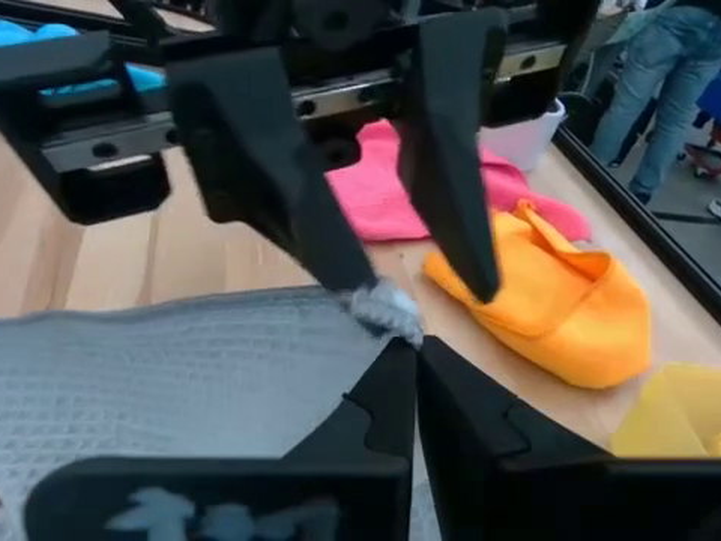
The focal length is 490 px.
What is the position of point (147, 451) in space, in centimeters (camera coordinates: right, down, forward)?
(-10.1, 8.6, 23.1)

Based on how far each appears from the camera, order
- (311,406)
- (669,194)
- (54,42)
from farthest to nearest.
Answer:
(669,194) > (311,406) > (54,42)

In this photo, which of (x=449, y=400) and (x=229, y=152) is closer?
(x=449, y=400)

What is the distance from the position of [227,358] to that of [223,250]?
10.7 centimetres

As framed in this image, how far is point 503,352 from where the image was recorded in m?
0.353

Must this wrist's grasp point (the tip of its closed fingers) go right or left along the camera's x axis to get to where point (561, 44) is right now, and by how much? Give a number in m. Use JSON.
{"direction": "right", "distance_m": 0.058}

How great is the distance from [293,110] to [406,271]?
0.273 m

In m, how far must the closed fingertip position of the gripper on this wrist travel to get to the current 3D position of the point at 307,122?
0.090

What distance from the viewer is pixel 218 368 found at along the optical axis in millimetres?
272

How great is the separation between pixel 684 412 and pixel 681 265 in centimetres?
25.4

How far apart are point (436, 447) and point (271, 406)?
19.3cm

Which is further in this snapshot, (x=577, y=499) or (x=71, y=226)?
(x=71, y=226)

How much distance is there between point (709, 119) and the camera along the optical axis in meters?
2.893

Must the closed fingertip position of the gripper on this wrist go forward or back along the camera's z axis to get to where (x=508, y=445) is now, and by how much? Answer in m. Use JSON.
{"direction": "back", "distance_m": 0.049}

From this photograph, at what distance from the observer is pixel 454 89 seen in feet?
0.444

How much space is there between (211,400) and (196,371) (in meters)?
0.020

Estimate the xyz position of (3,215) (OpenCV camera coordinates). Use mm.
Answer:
(-242, -37, 331)

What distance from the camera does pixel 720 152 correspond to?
3.023 m

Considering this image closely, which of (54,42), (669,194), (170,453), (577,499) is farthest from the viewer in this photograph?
(669,194)

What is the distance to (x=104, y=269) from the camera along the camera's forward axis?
318 mm

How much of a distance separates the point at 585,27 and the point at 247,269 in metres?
0.256

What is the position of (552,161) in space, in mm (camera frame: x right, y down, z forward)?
(244, -139, 620)

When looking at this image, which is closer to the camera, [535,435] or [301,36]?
[535,435]

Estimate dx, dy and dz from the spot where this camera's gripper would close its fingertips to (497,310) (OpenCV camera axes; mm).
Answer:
(87, 10, 242)

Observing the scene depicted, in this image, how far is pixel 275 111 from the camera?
126 mm

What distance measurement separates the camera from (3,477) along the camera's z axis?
0.209 meters

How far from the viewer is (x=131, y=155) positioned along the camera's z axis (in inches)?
5.81
